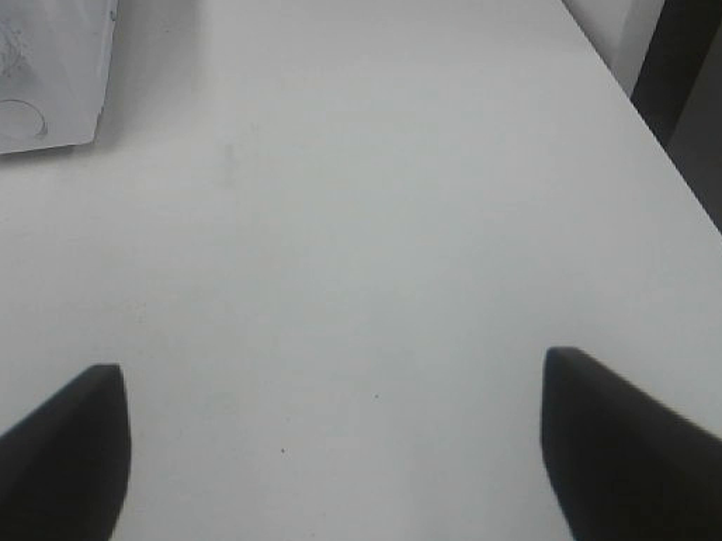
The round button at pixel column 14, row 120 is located 44.4 centimetres from the end effector's fingertips.
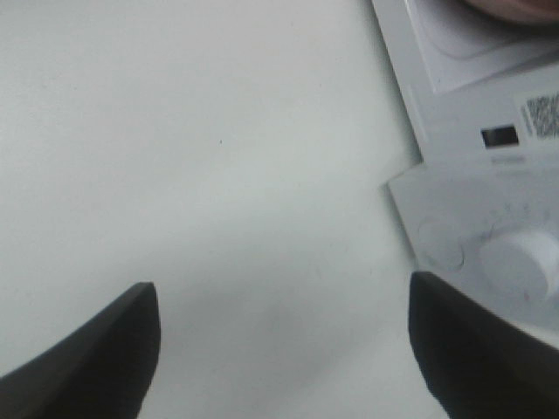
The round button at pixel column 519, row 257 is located 13.5 centimetres from the end effector's fingertips.
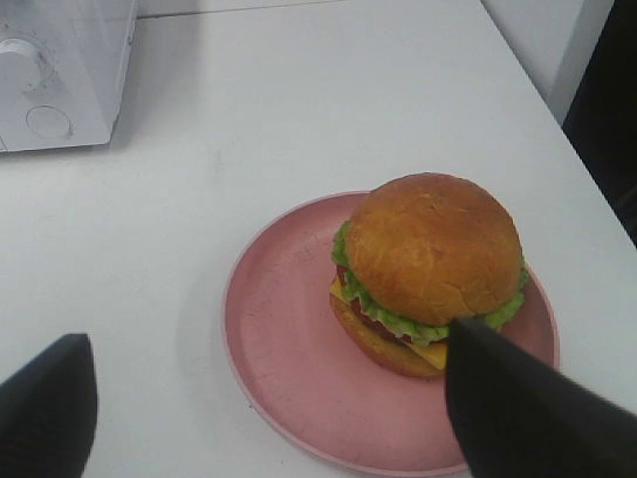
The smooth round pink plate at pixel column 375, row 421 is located 26.1 centimetres from the end effector's fingertips.
